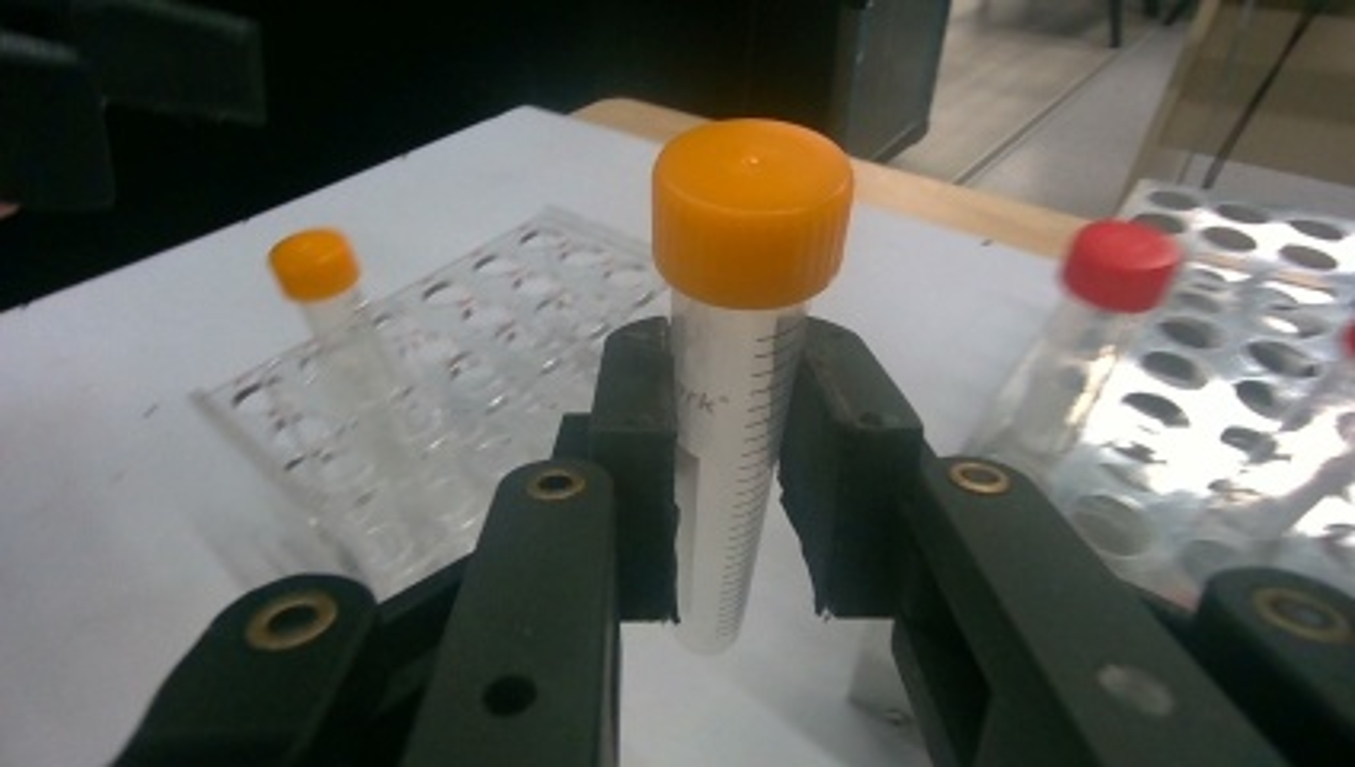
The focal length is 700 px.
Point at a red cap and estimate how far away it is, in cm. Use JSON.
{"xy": [1123, 263], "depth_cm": 14.2}
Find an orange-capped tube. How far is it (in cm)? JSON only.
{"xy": [749, 174], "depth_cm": 6.2}
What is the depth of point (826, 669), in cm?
21.7
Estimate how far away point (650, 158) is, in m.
0.506
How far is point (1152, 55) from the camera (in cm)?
277.0
